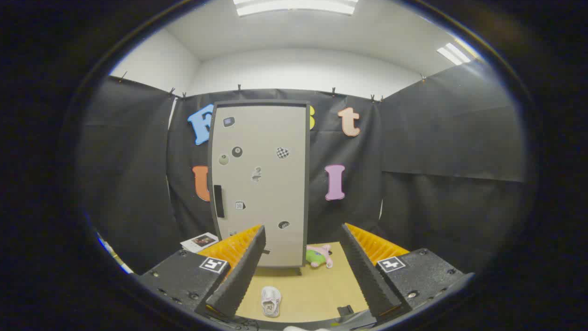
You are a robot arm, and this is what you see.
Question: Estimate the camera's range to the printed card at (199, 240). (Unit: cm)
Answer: Approximately 74.2 cm

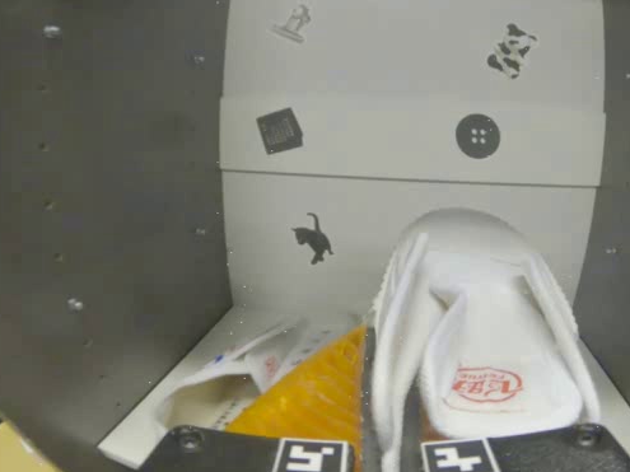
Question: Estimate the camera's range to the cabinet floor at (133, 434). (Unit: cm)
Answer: Approximately 22.5 cm

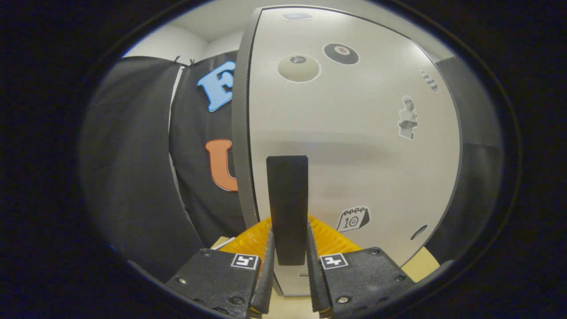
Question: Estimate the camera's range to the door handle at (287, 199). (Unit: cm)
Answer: Approximately 10.8 cm

